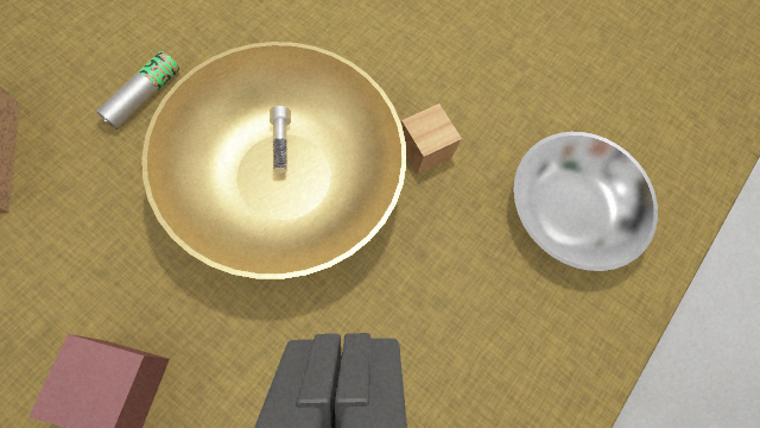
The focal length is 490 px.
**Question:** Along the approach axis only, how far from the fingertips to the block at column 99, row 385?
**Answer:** 12.3 cm

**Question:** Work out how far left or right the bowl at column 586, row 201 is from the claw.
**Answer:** right: 16.6 cm

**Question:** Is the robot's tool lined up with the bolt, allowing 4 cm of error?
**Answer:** no

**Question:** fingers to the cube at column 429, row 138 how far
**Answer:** 23.8 cm

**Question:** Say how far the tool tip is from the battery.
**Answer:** 30.7 cm

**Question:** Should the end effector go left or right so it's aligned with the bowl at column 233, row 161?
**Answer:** left

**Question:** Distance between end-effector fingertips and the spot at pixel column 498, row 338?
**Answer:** 23.0 cm

